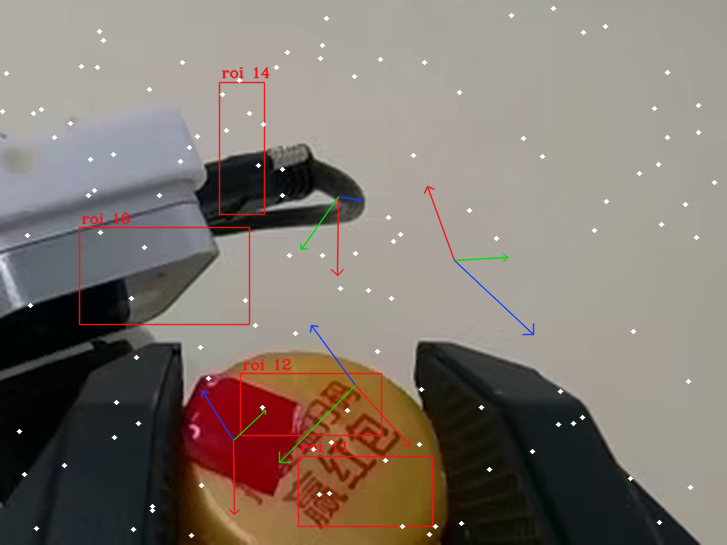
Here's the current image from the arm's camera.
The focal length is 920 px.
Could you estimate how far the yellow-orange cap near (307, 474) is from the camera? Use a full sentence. From the viewpoint of this photo, the yellow-orange cap near (307, 474) is 0.085 meters away.
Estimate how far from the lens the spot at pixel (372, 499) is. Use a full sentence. By my estimate, the spot at pixel (372, 499) is 0.084 meters from the camera.
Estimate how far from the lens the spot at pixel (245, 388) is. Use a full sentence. In camera coordinates, the spot at pixel (245, 388) has a depth of 0.091 meters.
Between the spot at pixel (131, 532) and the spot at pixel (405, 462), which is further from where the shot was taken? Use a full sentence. Comparing the spot at pixel (131, 532) and the spot at pixel (405, 462), the more distant object is the spot at pixel (405, 462).
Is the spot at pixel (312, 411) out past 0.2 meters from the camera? No.
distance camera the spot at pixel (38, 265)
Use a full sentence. The depth at the spot at pixel (38, 265) is 0.130 meters.
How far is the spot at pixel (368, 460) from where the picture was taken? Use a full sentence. In camera coordinates, the spot at pixel (368, 460) has a depth of 0.087 meters.
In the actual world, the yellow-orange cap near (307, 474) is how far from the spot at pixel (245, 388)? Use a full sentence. The distance from the yellow-orange cap near (307, 474) to the spot at pixel (245, 388) is 0.012 meters.
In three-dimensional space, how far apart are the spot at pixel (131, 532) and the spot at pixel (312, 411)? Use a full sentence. Taking depth into account, the spot at pixel (131, 532) and the spot at pixel (312, 411) are 0.029 meters apart.
